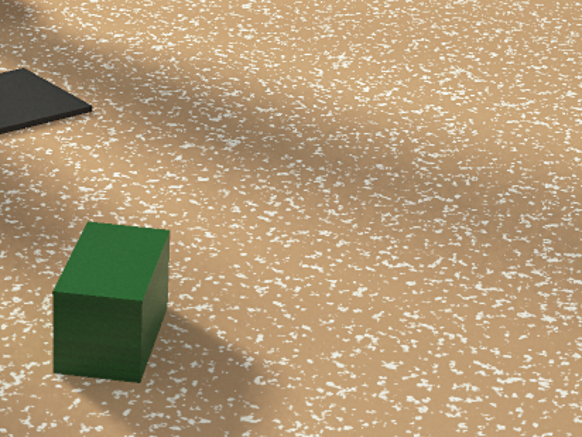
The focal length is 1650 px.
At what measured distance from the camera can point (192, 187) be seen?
22.57 inches

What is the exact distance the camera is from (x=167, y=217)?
1.807ft

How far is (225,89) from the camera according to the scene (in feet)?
2.158

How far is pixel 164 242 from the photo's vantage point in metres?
0.476

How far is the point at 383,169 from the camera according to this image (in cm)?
59.8

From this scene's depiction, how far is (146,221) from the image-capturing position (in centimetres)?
54.7
